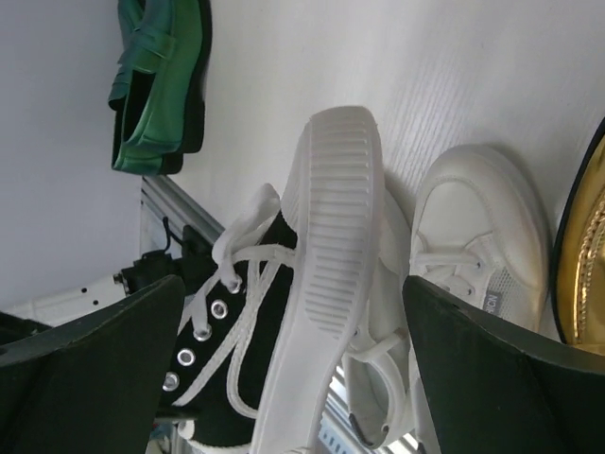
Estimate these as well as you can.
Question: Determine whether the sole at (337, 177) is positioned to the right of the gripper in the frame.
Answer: yes

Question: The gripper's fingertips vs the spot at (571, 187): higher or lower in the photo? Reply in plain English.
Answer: In the photo, the gripper's fingertips appear lower than the spot at (571, 187).

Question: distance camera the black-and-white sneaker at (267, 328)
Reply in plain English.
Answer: Measured from the camera, the black-and-white sneaker at (267, 328) is 16.9 centimetres away.

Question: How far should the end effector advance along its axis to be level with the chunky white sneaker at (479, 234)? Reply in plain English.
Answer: The chunky white sneaker at (479, 234) lies ahead of the gripper tips, along the gripper axis, by 7.5 centimetres.

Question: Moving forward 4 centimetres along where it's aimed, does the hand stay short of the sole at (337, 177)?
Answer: no

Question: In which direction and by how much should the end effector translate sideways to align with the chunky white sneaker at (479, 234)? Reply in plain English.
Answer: I need to move sideways to line up with the chunky white sneaker at (479, 234), and the move is 12.2 centimetres to the right.

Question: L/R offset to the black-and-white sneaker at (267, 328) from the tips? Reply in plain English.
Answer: The side-to-side move that centers the gripper on the black-and-white sneaker at (267, 328) is 1.2 centimetres to the left.

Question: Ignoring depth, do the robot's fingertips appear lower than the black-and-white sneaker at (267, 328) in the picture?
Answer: No.

